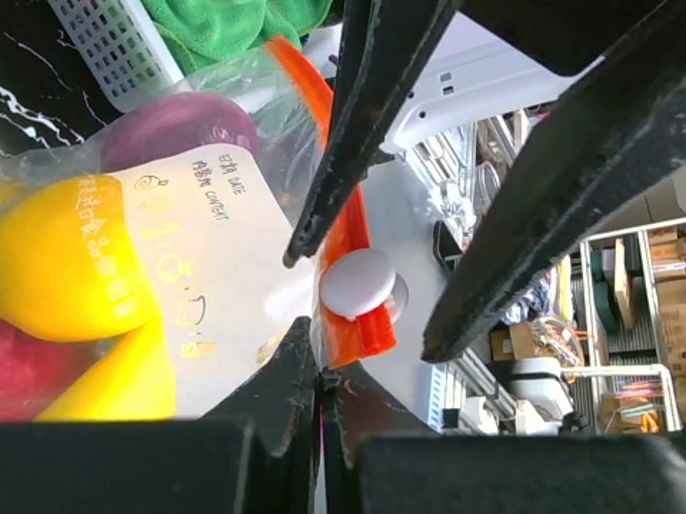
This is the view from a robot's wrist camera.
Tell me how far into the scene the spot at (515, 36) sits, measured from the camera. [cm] ~13.6 cm.
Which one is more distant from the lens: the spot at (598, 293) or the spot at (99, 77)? The spot at (598, 293).
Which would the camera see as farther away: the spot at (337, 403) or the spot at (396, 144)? The spot at (396, 144).
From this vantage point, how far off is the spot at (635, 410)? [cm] ~329.7 cm.
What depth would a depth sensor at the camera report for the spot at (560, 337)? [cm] ~340.2 cm.
